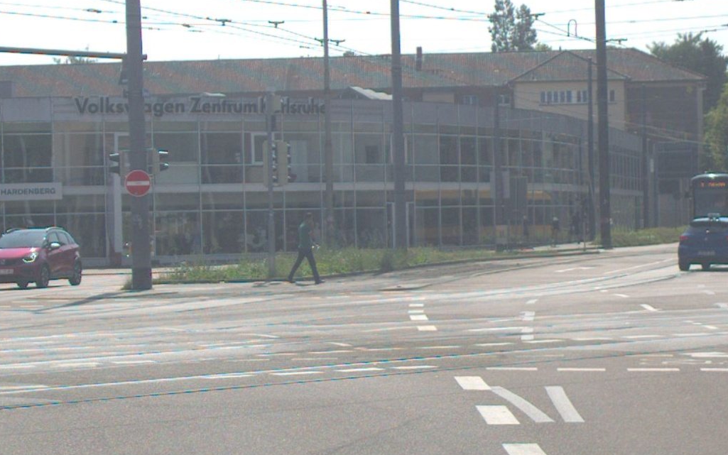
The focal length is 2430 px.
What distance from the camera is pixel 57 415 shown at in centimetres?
1895

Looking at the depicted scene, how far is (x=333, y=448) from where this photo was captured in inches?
666

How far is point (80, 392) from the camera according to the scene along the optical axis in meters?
21.3

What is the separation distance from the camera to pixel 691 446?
17.1 m

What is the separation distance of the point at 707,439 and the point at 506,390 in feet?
14.0

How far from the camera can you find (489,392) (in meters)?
21.2

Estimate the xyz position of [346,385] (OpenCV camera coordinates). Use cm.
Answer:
(-16, 142, 2197)

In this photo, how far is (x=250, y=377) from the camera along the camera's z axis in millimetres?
23078

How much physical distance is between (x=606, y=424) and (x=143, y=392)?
462 cm

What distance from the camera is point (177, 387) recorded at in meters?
21.9

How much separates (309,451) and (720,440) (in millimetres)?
3060

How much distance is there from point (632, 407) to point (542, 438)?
91.6 inches

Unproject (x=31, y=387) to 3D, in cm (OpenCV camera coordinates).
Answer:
(-306, 146, 2235)

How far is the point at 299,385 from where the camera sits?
2203 cm

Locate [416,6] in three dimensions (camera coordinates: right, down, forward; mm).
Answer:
(1653, -6960, 77222)

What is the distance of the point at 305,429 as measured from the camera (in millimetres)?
18083
